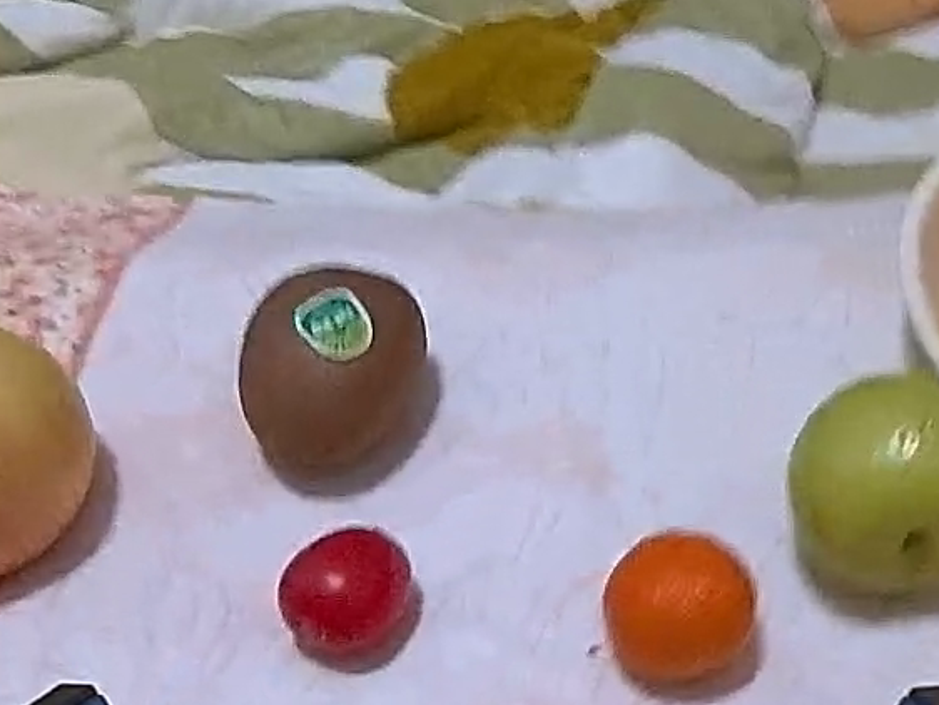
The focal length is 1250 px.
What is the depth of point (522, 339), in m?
0.382
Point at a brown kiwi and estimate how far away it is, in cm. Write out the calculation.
Position in the image: (334, 373)
Opposite edges: (237, 386), (428, 368)
Apparent size = sqrt((428 - 237)^2 + (386 - 368)^2) = 192 px
Real size: about 5.3 cm
Distance = focal length * real size / apparent size = 1250 * 5.3 / 192 = 34.5 cm
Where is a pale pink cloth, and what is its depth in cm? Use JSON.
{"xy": [647, 309], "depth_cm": 38.8}
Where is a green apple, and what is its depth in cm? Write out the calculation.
Position in the image: (896, 481)
Opposite edges: (881, 374), (916, 599)
Apparent size = sqrt((916 - 881)^2 + (599 - 374)^2) = 228 px
Real size: about 5.6 cm
Distance = focal length * real size / apparent size = 1250 * 5.6 / 228 = 30.7 cm
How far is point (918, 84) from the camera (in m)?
0.820
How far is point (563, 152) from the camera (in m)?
0.705
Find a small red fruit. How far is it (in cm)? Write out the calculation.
Position in the image: (343, 590)
Opposite edges: (290, 630), (411, 570)
Apparent size = sqrt((411 - 290)^2 + (630 - 570)^2) = 135 px
Real size: about 3.3 cm
Distance = focal length * real size / apparent size = 1250 * 3.3 / 135 = 30.6 cm
